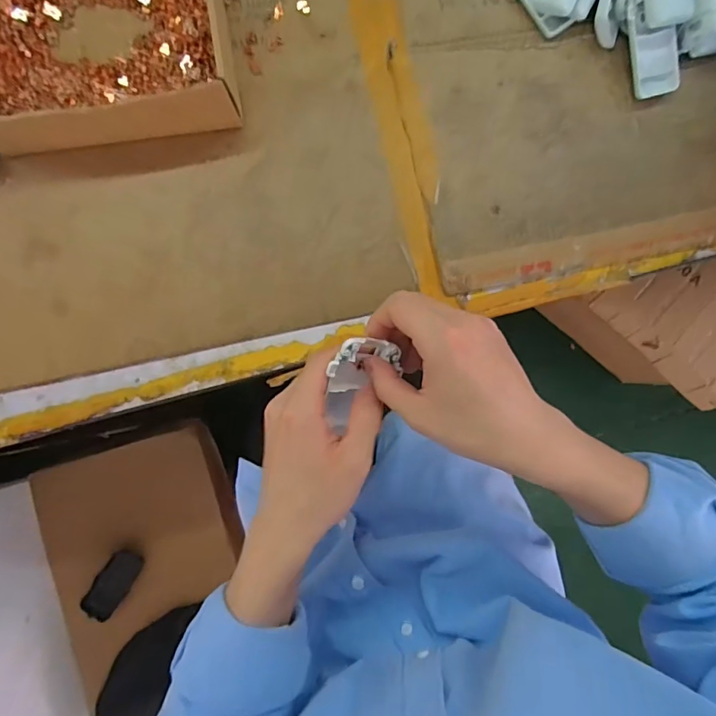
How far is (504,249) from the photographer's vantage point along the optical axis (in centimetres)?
43.7

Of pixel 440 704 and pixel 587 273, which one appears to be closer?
pixel 440 704

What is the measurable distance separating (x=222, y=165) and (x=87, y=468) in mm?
592

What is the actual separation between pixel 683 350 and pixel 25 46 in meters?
1.023

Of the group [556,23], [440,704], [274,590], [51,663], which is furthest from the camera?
[51,663]

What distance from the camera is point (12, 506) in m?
0.738

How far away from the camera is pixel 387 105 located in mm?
438

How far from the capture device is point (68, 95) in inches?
16.69

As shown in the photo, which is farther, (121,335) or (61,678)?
(61,678)

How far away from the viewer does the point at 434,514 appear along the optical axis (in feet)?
1.584

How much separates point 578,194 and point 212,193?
33.6 cm

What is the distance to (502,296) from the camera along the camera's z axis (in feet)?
1.451

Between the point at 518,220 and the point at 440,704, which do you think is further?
the point at 518,220

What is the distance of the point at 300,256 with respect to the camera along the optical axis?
0.438 meters

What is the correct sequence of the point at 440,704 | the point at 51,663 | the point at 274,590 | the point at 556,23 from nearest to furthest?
the point at 440,704 < the point at 274,590 < the point at 556,23 < the point at 51,663

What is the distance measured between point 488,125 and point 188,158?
10.82 inches

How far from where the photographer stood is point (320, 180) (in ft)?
1.434

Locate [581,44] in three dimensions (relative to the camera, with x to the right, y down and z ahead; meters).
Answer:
(0.213, -0.297, 0.437)

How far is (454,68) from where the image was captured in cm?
43.7

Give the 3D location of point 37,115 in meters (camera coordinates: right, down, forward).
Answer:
(-0.234, -0.179, 0.379)

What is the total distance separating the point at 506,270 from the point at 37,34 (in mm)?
454

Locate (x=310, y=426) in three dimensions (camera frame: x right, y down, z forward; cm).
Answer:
(-2.8, 4.3, 31.2)

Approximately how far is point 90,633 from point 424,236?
30.91 inches
